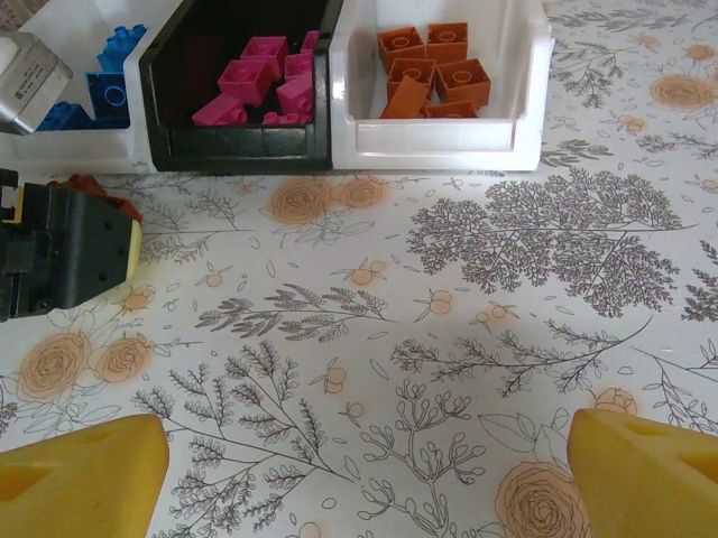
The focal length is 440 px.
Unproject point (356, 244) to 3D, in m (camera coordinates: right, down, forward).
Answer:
(-0.004, -0.014, 0.267)

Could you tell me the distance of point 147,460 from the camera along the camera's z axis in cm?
8.7

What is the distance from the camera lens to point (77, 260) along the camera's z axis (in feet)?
0.699

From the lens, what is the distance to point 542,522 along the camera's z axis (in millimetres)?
174

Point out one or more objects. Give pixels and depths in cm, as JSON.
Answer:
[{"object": "boxy black housing", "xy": [67, 249], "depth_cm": 21.0}]

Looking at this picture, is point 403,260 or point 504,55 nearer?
point 403,260

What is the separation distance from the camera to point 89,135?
0.281 metres

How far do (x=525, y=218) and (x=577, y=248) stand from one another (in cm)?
3.4

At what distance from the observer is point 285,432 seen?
20.7 cm

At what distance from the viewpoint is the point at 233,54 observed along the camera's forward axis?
0.365 meters

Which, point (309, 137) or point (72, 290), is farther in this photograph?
point (309, 137)

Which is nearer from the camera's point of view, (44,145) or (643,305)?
(643,305)

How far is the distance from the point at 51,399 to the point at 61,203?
0.349 feet

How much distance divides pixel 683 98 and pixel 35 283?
0.416 metres

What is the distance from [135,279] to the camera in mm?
272

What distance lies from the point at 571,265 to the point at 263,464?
0.190 m

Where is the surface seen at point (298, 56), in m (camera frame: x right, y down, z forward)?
(-0.050, -0.168, 0.345)

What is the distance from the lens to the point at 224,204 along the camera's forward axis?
0.301 m
